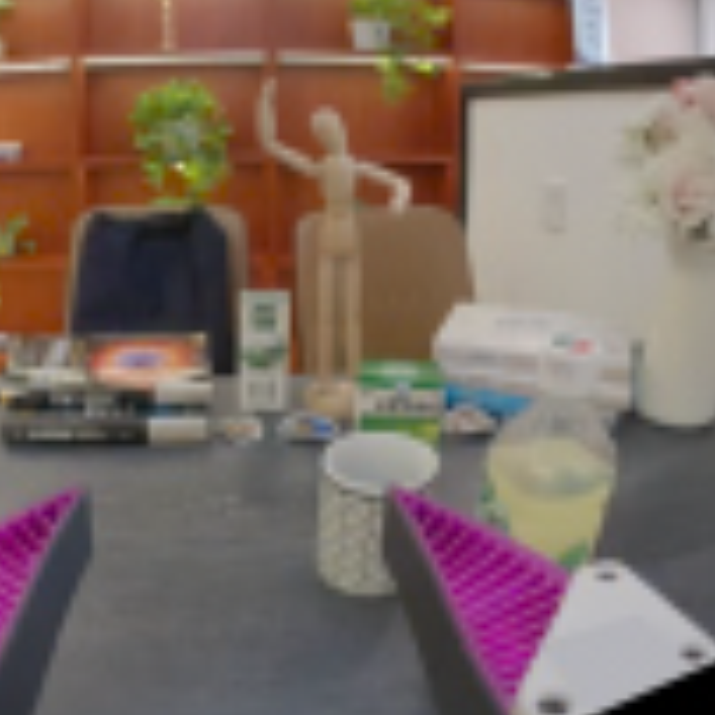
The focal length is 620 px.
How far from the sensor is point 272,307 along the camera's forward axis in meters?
0.65

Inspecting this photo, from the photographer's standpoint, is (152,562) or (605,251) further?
(605,251)

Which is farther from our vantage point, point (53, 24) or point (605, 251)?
point (53, 24)

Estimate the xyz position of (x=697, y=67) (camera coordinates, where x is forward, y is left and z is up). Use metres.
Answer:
(0.709, -0.511, 0.372)

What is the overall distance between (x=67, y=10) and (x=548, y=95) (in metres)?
2.11

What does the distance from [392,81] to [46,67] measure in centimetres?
145.4

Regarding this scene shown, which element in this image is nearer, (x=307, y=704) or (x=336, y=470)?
(x=307, y=704)

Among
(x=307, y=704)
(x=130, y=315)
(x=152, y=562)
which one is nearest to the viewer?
(x=307, y=704)

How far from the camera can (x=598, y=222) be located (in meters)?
1.03

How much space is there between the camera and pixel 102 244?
1.18m

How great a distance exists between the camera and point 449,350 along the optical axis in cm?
70.9

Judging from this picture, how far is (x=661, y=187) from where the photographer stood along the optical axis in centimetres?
56.0

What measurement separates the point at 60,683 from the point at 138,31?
8.392 feet

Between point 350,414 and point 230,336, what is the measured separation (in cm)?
65.7

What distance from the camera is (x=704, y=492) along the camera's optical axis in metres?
0.52

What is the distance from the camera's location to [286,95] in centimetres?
242.2

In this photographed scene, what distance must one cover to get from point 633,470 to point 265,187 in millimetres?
2167

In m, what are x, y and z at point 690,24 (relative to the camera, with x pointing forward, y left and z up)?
(2.516, -1.849, 1.570)

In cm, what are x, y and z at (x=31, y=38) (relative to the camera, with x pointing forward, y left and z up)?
(210.9, 135.5, 133.9)

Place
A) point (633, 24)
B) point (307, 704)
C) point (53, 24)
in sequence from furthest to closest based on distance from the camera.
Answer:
point (633, 24) > point (53, 24) > point (307, 704)

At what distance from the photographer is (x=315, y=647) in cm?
36.8

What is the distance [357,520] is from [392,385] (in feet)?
0.69

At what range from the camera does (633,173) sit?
2.026 ft
